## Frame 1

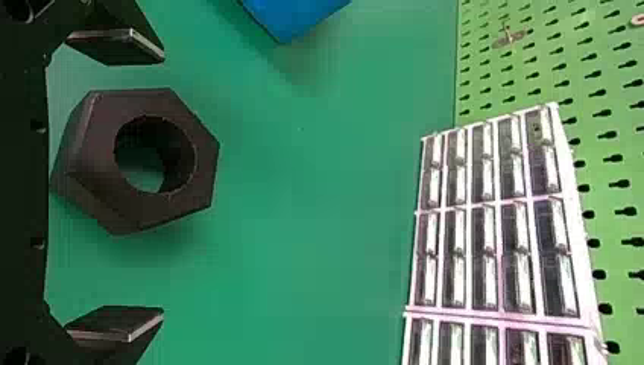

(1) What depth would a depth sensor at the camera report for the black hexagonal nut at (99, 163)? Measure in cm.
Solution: About 18.1 cm.
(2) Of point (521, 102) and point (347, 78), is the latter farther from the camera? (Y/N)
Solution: N.
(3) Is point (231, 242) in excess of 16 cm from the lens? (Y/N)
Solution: Y.
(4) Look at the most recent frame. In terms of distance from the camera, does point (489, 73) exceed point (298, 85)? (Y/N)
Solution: Y.
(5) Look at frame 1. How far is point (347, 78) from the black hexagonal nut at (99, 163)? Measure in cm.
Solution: About 36.8 cm.
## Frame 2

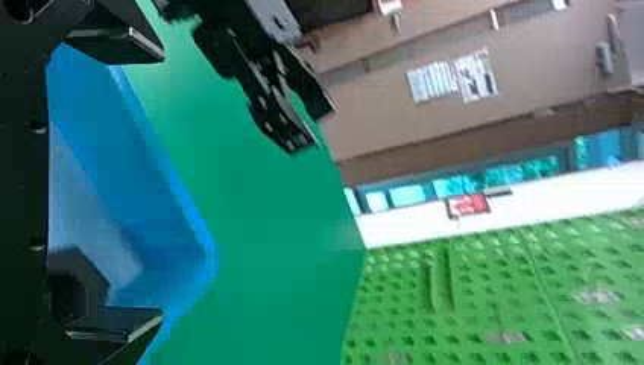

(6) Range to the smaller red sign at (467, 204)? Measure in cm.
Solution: About 141.5 cm.
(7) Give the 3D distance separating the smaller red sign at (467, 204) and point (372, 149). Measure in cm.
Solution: About 128.0 cm.
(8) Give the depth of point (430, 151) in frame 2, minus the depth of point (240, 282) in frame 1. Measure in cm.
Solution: 219.5 cm.
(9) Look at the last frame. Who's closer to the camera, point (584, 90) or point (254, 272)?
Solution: Point (254, 272).
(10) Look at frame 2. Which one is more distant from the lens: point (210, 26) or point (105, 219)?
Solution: Point (105, 219).
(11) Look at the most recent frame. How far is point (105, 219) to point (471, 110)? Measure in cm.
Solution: About 240.2 cm.
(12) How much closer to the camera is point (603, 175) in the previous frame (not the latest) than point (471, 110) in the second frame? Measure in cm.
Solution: 176.0 cm.
